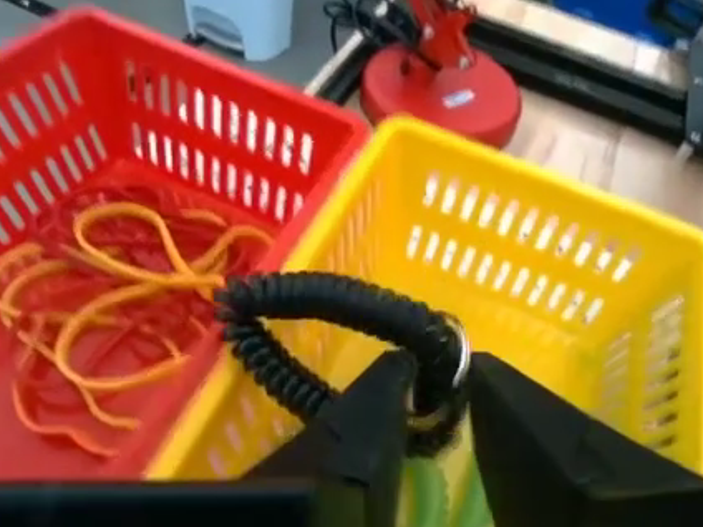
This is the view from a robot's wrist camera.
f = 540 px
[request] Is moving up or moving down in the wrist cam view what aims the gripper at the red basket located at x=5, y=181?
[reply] up
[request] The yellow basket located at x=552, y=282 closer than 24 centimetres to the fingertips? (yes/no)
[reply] yes
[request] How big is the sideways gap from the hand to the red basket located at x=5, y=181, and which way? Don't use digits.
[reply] fourteen centimetres left
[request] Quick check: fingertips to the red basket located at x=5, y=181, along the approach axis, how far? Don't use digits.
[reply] eight centimetres
